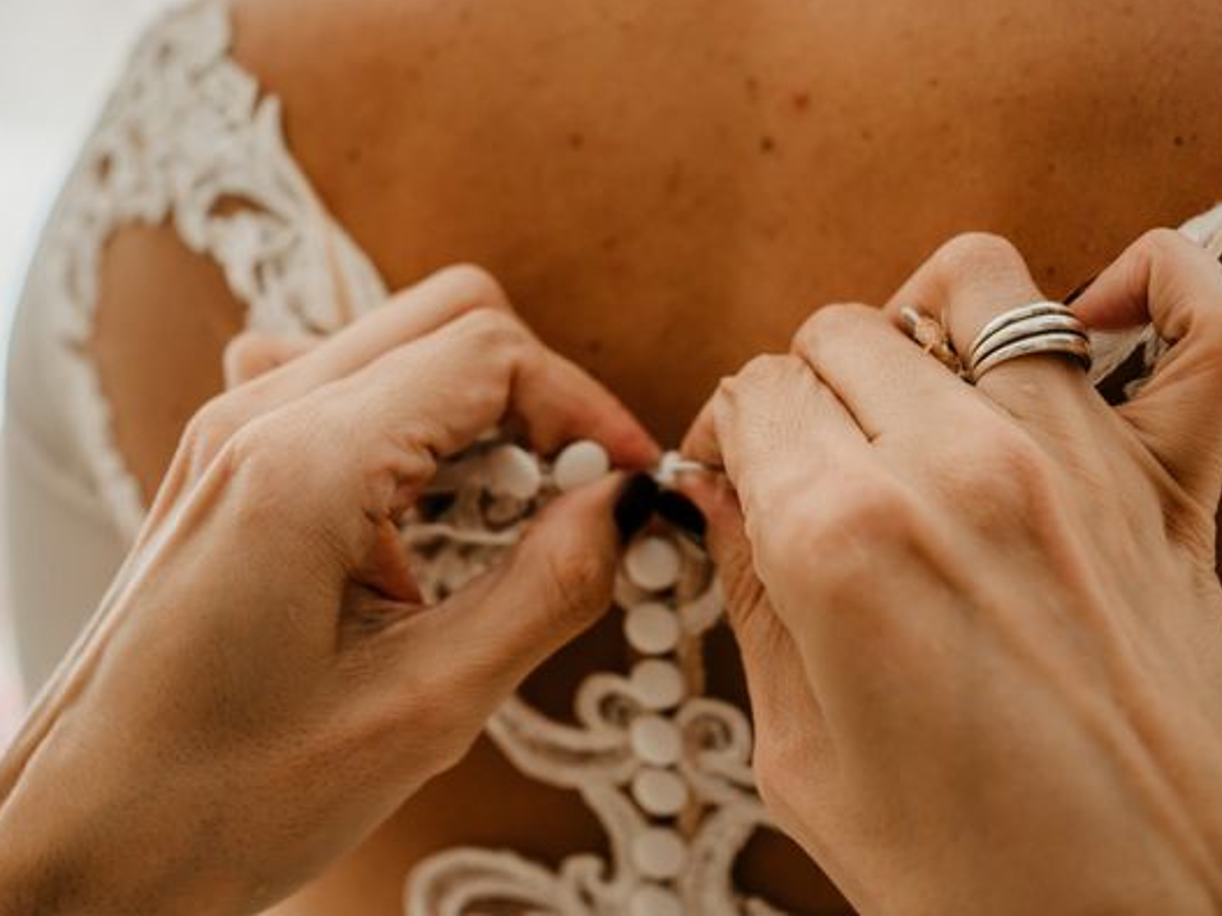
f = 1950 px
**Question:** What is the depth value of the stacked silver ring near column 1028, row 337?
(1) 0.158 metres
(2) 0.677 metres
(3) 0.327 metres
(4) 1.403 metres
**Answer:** 3

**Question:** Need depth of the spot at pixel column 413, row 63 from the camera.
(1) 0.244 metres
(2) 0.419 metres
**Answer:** 2

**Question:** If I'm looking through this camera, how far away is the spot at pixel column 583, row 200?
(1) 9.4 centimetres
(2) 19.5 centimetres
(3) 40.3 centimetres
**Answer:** 3

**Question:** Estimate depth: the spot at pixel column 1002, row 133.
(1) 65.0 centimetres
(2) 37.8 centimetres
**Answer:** 2

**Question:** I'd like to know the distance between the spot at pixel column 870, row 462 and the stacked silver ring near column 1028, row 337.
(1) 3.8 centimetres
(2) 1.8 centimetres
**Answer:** 1

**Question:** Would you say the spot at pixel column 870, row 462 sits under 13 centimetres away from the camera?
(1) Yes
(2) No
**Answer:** 2

